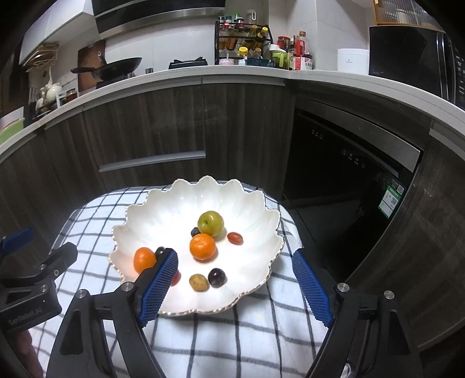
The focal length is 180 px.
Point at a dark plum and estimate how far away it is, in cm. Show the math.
Location: (217, 277)
Edges: (208, 281), (225, 273)
Size in the image = sqrt((225 - 208)^2 + (281 - 273)^2) = 19 px
Real size ≈ 2.7 cm
Depth = focal length * real size / size in the image = 180 * 2.7 / 19 = 25.6 cm
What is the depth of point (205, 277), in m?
0.244
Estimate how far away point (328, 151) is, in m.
0.515
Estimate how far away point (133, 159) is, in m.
0.754
